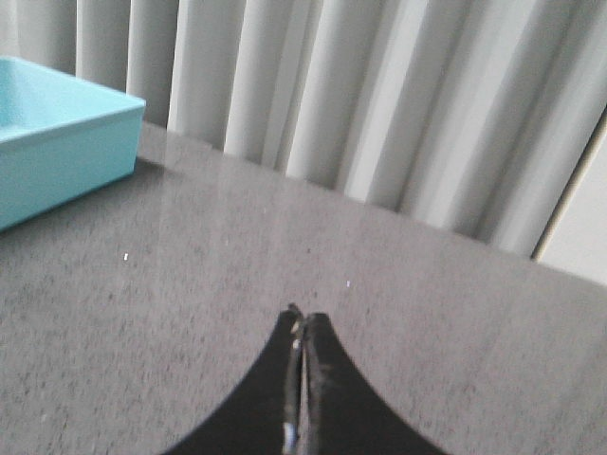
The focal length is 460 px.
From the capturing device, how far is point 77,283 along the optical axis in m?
0.441

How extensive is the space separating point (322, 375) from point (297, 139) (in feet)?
2.298

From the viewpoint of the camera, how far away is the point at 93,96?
0.650m

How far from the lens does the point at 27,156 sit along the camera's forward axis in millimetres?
474

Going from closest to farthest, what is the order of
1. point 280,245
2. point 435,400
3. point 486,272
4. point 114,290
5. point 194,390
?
point 194,390 < point 435,400 < point 114,290 < point 280,245 < point 486,272

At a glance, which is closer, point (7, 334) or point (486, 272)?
point (7, 334)

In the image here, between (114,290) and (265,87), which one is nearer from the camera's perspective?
(114,290)

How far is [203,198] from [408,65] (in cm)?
34.2

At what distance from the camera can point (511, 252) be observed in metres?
0.709

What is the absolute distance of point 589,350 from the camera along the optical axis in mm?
522

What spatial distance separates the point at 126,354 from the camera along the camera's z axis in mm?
379

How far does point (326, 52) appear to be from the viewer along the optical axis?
0.687 m

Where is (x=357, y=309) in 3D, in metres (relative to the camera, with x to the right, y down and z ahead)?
(0.054, 0.099, 0.500)

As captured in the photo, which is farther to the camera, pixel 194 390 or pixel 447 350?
pixel 447 350

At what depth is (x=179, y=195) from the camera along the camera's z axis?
643 millimetres

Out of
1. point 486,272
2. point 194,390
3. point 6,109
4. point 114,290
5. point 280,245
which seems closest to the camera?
point 194,390

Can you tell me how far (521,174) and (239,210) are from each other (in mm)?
418

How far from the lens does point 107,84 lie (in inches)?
34.18

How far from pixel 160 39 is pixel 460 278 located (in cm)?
62.5

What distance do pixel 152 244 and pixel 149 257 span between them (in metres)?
0.026

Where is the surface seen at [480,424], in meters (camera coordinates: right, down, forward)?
(0.146, 0.174, 0.394)

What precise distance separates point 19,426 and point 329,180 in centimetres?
57.2

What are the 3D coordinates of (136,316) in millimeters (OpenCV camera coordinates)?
(-154, 89, 419)
